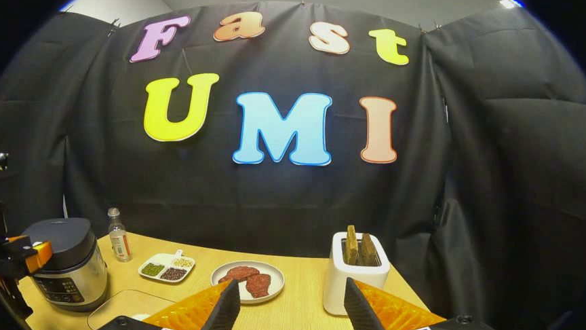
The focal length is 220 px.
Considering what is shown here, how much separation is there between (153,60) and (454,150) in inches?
59.40

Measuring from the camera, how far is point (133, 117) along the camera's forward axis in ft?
2.586

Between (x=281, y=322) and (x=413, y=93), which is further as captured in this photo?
(x=413, y=93)

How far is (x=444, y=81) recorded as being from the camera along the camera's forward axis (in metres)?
0.844

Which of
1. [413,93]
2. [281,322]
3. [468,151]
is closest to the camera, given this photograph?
[281,322]

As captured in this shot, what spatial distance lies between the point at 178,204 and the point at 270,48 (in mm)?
852

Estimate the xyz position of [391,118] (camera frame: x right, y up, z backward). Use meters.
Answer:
(0.425, 0.241, -0.874)

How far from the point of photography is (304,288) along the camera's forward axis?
496 mm

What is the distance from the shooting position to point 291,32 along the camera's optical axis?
854mm

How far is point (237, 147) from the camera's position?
819 mm

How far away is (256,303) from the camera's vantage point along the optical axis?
1.364 feet

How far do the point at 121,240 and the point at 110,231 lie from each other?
1.84 inches

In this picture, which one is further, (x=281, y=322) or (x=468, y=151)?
(x=468, y=151)

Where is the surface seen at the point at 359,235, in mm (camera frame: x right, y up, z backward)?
(174, -201, -518)

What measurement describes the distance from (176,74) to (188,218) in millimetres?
728

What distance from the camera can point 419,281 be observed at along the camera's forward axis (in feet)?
2.271

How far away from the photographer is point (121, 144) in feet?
2.563

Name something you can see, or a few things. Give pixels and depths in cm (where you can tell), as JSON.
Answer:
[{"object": "small bottle", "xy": [117, 236], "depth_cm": 47.4}, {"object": "shallow clear tray", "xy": [127, 301]}, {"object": "small divided dish", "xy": [167, 268], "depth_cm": 50.6}, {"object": "round plate", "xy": [248, 281], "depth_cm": 49.9}, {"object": "white holder", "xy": [355, 272], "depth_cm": 35.3}]
